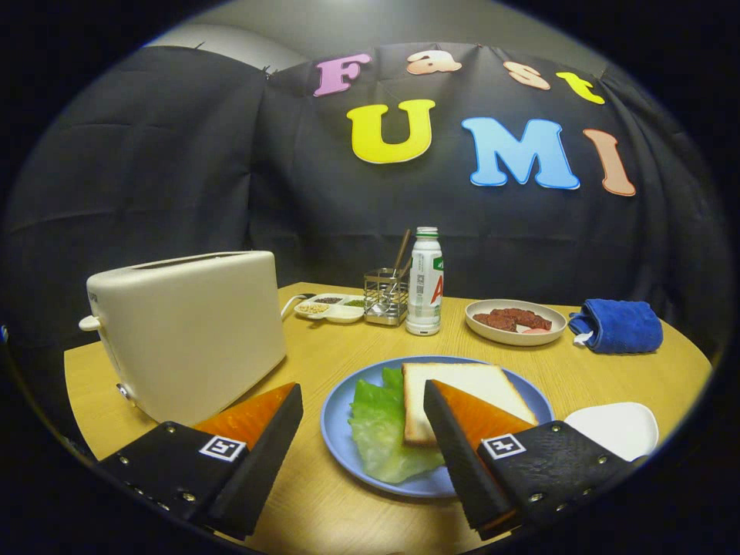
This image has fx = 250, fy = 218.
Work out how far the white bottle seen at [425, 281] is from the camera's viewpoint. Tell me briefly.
Roughly 0.401 m.
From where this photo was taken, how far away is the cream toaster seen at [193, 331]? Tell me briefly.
Looks like 0.163 m.
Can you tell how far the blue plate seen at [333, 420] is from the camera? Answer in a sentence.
It's 0.178 m away.
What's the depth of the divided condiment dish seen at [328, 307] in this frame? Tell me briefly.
0.507 m or so.
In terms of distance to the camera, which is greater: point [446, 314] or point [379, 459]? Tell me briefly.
Point [446, 314].
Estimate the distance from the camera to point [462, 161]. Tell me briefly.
About 0.640 m from the camera.
